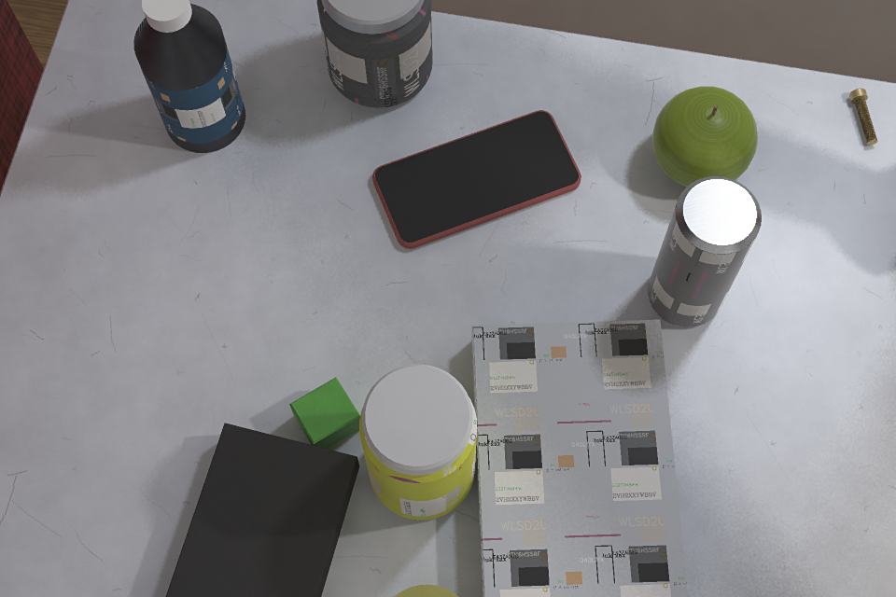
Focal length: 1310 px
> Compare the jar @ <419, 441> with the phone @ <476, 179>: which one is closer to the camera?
jar
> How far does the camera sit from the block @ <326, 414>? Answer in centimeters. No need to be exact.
87
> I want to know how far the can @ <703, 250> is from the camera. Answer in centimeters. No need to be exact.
80
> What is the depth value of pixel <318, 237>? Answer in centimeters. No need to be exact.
95
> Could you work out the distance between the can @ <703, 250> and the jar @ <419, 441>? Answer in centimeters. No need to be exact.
21
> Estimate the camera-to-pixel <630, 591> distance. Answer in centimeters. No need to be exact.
82
